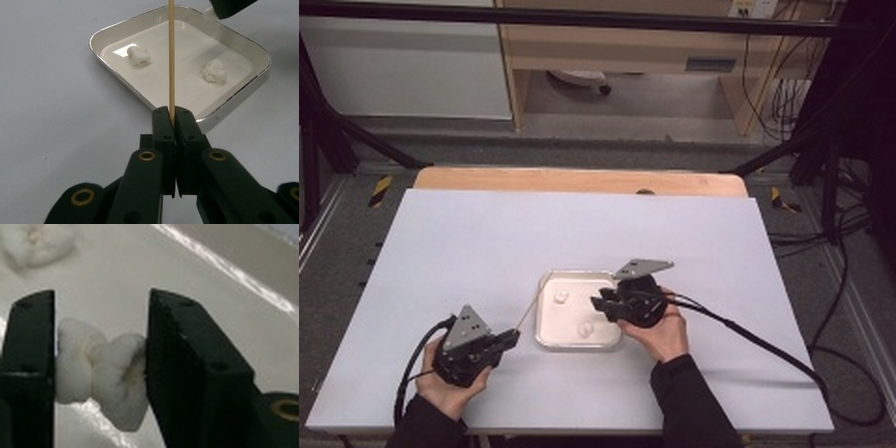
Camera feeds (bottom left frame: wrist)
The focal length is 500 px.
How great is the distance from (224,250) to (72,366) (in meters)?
0.102

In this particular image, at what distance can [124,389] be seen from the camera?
0.096 m

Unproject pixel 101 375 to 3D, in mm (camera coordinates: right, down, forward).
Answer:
(-9, 7, 94)

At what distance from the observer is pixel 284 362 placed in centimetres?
16.2

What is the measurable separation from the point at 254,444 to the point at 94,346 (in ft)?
0.118

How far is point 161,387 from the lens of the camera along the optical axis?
0.091 metres

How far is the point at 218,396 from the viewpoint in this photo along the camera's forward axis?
7.5 centimetres

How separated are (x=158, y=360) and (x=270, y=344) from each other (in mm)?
81

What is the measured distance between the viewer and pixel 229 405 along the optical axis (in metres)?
0.075

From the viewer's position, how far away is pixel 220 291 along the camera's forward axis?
0.175 metres

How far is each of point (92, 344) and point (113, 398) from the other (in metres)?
0.011

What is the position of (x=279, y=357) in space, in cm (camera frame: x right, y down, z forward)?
(3.9, 0.6, 16.3)

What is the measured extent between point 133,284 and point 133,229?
0.025 meters

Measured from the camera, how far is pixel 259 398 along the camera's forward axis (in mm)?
75

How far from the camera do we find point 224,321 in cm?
16.9

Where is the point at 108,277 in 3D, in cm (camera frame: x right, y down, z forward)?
(-1.5, -2.1, 17.7)

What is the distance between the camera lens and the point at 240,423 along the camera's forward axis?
3.00 inches
